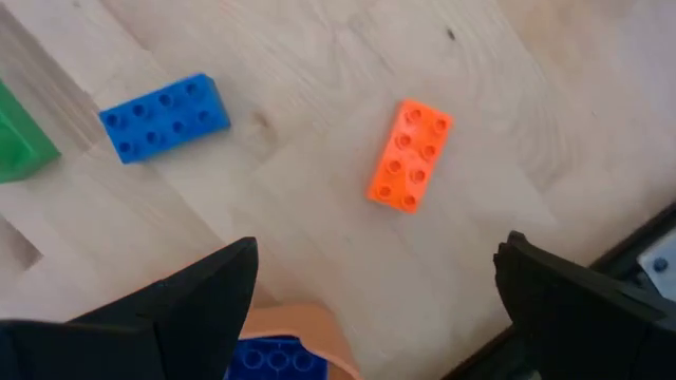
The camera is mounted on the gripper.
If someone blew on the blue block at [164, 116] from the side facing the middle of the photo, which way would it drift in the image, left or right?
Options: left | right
left
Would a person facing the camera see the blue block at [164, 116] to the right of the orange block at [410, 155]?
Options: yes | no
yes
